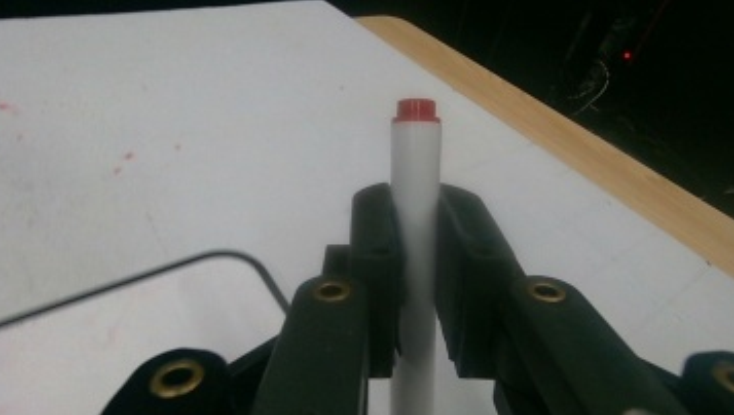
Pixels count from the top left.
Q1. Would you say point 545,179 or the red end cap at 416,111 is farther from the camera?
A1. point 545,179

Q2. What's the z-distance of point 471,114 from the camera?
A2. 32.0 cm

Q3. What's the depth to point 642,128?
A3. 164.5 cm

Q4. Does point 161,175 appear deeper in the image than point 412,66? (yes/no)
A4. no

